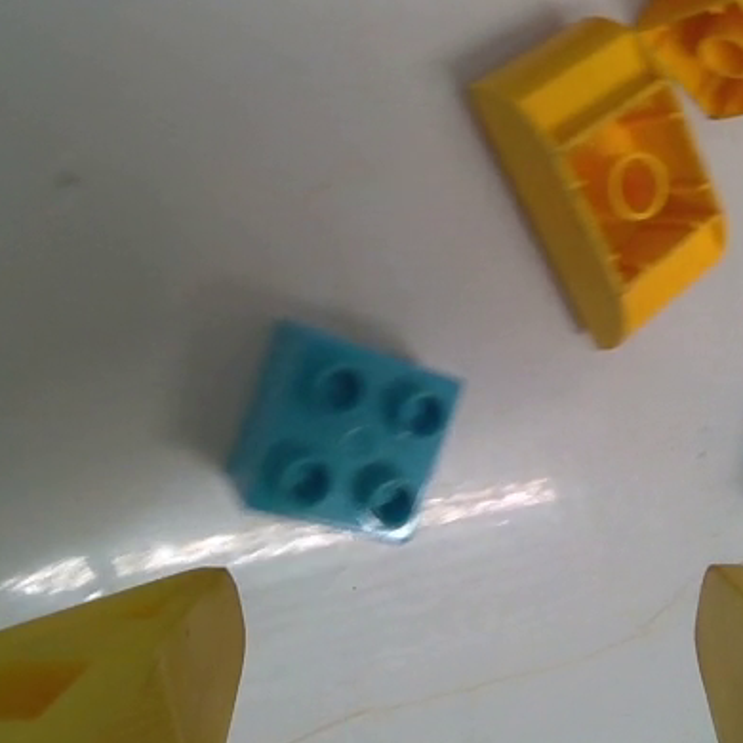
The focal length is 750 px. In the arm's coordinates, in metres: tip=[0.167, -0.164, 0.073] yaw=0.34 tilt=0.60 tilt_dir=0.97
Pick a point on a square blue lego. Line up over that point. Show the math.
Square blue lego: at (345, 427)
Where the gripper would land: (356, 509)
Offset right in the image: about -0.001 m
Offset up in the image: about 0.014 m
Image right, in the arm's axes = (cos(yaw), sin(yaw)) = (cos(0.34), sin(0.34)) = (0.943, 0.333)
Image up, in the arm's axes = (-sin(yaw), cos(yaw)) = (-0.333, 0.943)
Move = offset right * image right + offset up * image up = -0.001 * (0.943, 0.333) + 0.014 * (-0.333, 0.943) = (-0.006, 0.013) m
New position = tip + move = (0.167, -0.164) + (-0.006, 0.013) = (0.161, -0.151) m
Distance to move = sqrt((-0.006)^2 + 0.013^2) = 0.014 m
Lined up before moving (within 0.02 m)? 0.014 < 0.02, so yes
